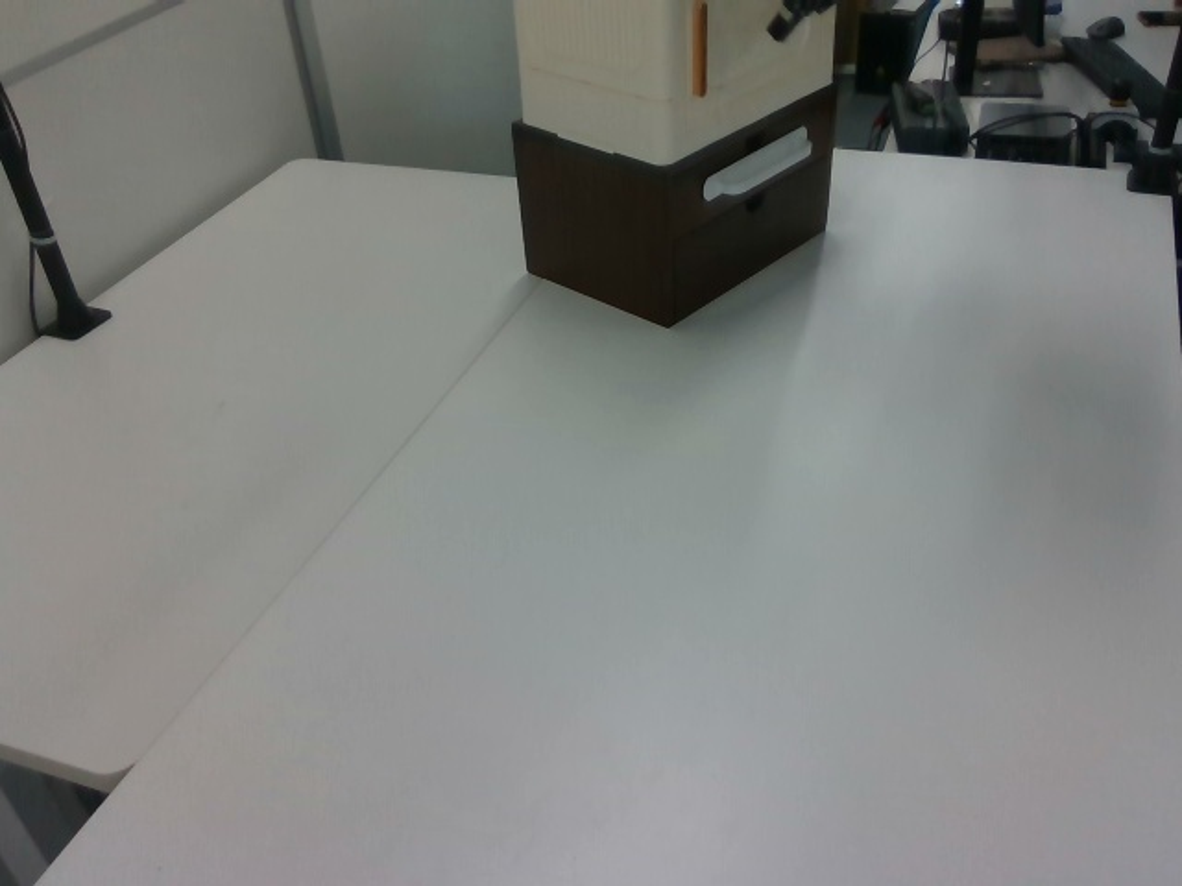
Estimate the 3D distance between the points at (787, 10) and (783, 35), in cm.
3.1
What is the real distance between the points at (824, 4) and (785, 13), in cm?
4.6
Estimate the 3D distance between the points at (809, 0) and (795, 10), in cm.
1.8
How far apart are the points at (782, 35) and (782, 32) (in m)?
0.004
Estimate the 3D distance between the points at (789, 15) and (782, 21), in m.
0.010
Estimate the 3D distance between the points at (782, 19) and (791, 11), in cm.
1.4
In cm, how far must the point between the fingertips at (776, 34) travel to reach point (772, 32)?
0.8
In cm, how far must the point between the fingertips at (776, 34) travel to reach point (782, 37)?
1.1
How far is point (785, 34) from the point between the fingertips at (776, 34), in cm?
1.2
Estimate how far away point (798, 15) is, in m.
1.247
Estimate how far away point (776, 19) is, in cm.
125.6
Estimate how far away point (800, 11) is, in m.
1.238
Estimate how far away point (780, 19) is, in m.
1.253
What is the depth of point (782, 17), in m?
1.251
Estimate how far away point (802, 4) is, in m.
1.229
